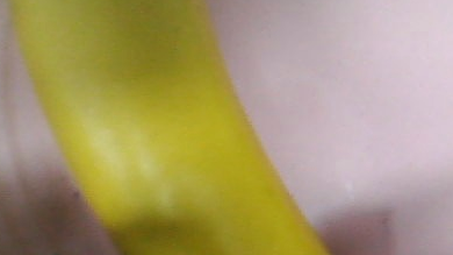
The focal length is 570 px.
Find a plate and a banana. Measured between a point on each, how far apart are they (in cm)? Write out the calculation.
Plate: at (444, 89), depth: about 16.2 cm
Banana: at (175, 174), depth: about 10.8 cm
Gap in the image plane: about 7.1 cm
Depth gap = 16.2 - 10.8 = 5.4 cm
Straight-line distance = sqrt(gap in the image plane^2 + depth gap^2) = sqrt(7.1^2 + 5.4^2) = 8.9 cm
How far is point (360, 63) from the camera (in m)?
0.158
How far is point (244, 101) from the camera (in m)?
0.152
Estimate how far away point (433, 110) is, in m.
0.162
